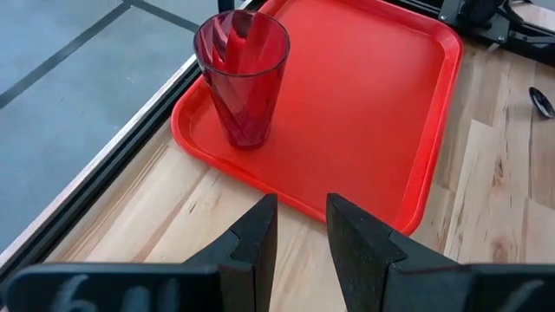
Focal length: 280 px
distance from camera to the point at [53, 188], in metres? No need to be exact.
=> Its depth is about 1.18 metres.
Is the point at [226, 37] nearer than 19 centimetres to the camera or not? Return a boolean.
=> false
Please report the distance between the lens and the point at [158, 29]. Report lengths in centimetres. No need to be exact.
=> Its depth is about 169 centimetres.
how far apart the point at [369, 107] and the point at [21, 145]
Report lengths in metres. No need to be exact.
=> roughly 1.56 metres
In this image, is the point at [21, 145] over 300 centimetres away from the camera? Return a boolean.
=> false
